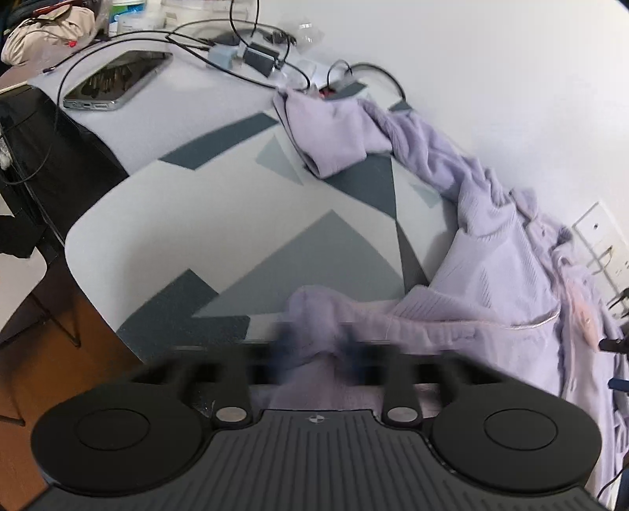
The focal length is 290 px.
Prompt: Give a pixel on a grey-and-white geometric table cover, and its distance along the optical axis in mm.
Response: [220, 220], 240 mm

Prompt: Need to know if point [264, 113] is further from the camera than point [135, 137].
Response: yep

